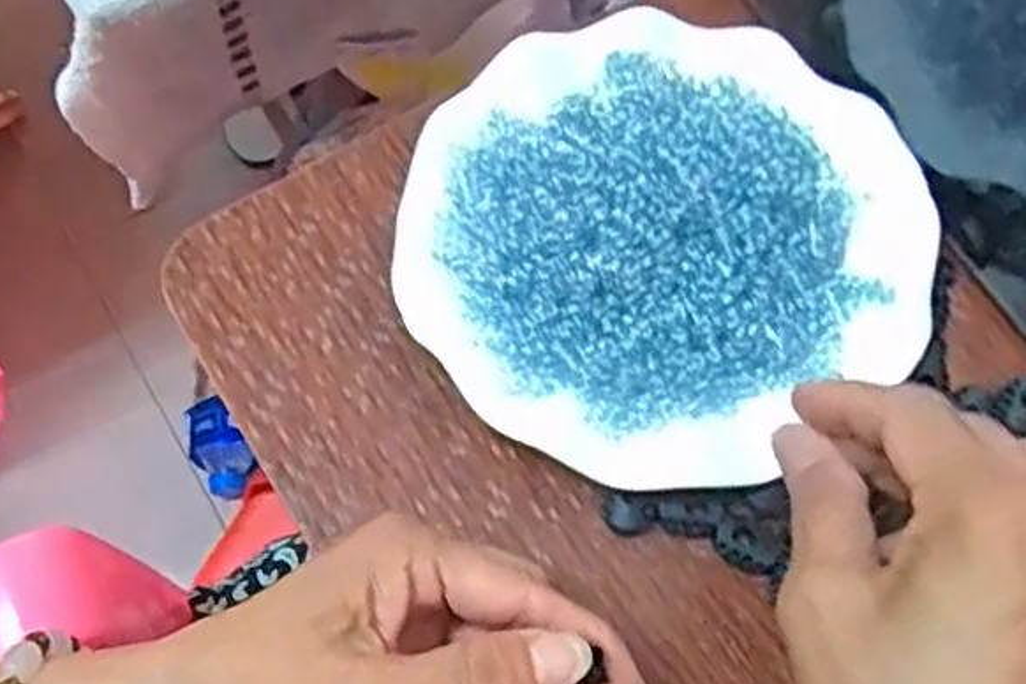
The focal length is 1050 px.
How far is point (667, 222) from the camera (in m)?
0.35
